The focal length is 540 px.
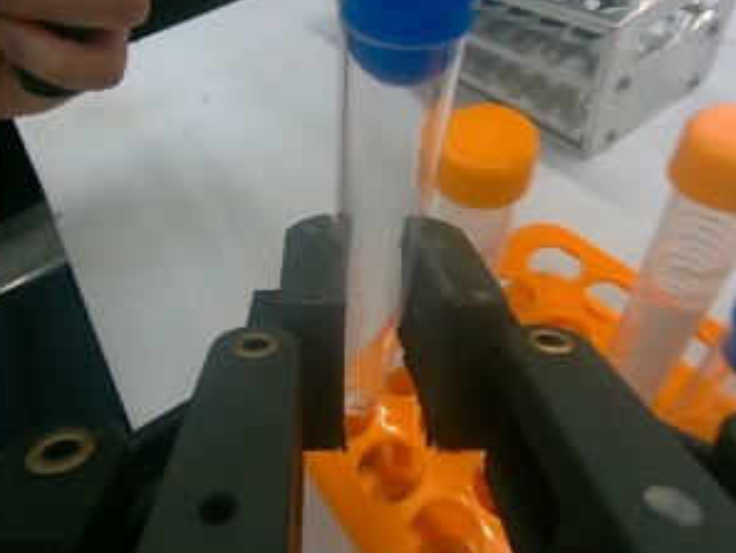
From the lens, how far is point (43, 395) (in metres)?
0.30

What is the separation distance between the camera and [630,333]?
0.14 m

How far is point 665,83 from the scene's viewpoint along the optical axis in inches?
11.66

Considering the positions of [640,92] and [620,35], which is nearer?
[620,35]

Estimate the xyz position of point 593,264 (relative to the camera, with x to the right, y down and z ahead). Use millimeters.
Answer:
(76, -4, 188)

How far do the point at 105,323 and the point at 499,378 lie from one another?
24.1 centimetres

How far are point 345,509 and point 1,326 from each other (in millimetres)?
291

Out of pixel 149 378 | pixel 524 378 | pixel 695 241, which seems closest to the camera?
pixel 524 378

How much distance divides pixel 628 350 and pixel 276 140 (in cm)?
26.5

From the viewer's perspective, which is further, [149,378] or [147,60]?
[147,60]

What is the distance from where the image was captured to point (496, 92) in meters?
0.33

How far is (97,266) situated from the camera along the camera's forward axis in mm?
291

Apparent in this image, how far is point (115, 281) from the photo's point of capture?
281mm

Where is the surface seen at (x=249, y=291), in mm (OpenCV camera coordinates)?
(-59, 7, 265)

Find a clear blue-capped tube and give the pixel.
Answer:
(377, 157)

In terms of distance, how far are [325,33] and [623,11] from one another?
0.828 ft

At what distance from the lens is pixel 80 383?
30.0 cm

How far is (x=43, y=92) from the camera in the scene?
0.19m
